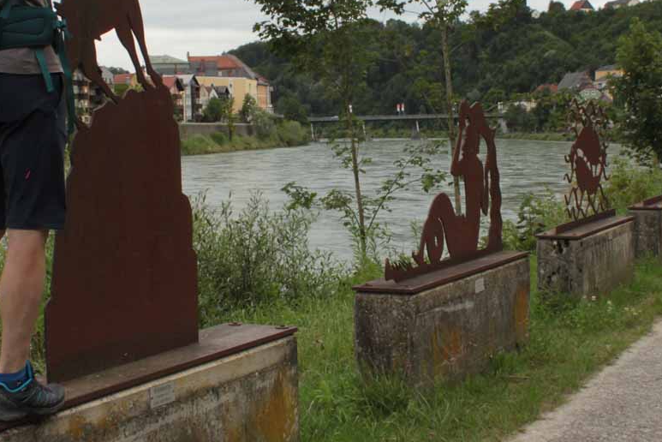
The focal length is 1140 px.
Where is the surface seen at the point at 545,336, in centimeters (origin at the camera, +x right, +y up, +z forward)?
(134, -72, 723)

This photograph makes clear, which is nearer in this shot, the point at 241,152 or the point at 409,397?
the point at 409,397

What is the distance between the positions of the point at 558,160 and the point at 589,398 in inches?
1412

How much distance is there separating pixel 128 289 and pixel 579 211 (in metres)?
6.42

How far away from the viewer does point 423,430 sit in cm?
507

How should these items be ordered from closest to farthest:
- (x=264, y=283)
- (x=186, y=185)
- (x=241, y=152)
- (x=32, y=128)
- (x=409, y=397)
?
(x=32, y=128) < (x=409, y=397) < (x=264, y=283) < (x=186, y=185) < (x=241, y=152)

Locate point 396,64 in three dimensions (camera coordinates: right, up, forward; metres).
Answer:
(0.73, 1.75, 12.65)

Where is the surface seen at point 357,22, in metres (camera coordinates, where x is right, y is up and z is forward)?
(0.28, 2.11, 12.03)

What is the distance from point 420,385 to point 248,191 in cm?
2265

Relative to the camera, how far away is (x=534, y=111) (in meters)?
13.0

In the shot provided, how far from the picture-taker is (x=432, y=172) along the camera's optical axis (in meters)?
11.5

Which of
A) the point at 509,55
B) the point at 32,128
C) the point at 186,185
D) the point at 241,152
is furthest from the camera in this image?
the point at 241,152

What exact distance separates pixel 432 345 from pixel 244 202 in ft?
60.3

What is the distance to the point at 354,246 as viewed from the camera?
13.9 m

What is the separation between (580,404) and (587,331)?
6.55 ft

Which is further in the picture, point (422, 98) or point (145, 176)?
point (422, 98)

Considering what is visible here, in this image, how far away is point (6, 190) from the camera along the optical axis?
3.18m

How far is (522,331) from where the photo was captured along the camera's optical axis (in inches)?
266

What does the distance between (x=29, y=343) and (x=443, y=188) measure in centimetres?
1649

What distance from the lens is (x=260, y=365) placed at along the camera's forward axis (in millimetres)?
4183

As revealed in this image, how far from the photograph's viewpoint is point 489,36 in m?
12.1

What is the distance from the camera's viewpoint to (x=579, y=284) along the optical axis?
8.29m

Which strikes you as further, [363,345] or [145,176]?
[363,345]
